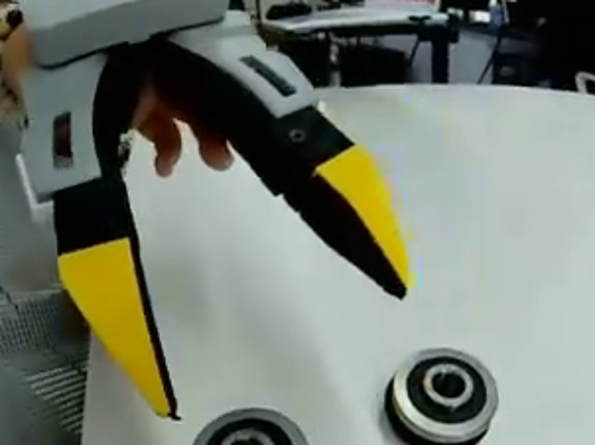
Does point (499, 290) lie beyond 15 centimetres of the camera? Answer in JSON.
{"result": true}
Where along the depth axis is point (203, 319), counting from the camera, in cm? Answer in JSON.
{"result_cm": 20.2}
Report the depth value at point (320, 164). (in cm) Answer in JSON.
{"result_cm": 12.8}
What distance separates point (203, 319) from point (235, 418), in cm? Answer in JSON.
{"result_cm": 7.5}
